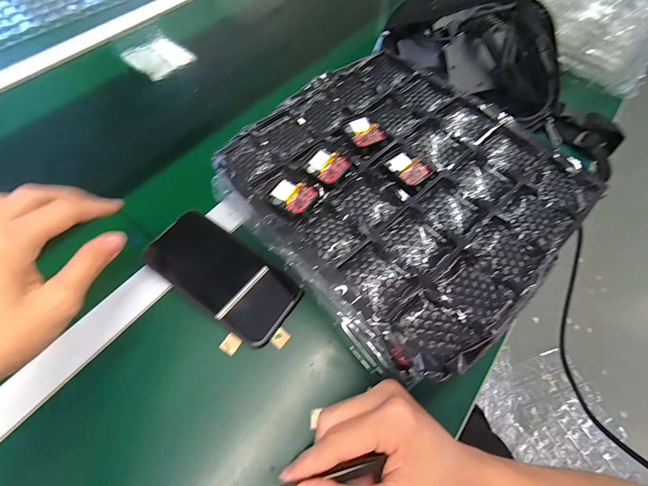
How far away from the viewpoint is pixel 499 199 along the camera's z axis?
0.936 feet

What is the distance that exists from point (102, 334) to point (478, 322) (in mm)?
332

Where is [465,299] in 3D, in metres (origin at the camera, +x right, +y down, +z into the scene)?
(0.110, 0.044, 0.237)

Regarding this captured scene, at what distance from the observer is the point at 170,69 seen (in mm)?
2084

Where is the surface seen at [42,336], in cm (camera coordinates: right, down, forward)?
(-17.9, 5.9, 19.3)

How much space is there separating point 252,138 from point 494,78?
0.327m

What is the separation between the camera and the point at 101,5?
0.568 metres

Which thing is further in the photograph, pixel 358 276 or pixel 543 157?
pixel 543 157

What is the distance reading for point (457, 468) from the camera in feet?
0.669

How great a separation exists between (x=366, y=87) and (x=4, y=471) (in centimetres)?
47.5

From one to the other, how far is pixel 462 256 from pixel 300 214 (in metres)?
0.139

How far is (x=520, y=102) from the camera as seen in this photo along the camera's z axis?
417 millimetres

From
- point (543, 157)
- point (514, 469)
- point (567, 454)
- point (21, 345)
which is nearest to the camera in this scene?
point (21, 345)

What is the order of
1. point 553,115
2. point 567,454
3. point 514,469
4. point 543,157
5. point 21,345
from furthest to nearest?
point 567,454, point 553,115, point 543,157, point 514,469, point 21,345

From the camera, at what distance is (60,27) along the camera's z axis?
54.0 cm

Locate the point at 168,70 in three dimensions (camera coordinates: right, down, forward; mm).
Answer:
(-1068, -1183, 2090)

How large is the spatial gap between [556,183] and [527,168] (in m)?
0.030

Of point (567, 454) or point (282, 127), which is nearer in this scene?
point (282, 127)

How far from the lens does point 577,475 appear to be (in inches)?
10.53

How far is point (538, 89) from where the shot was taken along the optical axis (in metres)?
0.437

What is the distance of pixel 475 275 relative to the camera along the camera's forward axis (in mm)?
247

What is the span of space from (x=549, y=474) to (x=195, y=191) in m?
0.455

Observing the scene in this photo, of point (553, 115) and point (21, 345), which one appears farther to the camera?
point (553, 115)
